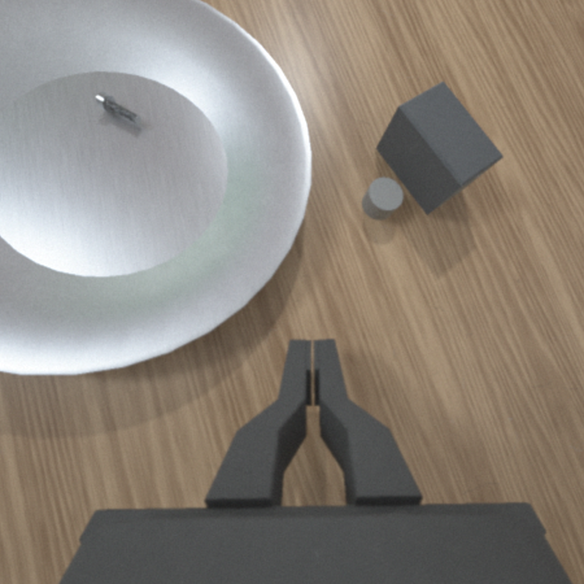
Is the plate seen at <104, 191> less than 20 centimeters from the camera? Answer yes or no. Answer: yes
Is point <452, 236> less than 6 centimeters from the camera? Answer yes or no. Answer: no
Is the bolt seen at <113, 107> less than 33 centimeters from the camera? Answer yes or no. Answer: yes
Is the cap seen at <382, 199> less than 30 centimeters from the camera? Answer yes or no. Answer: yes
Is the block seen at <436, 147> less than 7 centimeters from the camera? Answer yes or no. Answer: no
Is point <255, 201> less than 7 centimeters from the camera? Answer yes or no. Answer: no
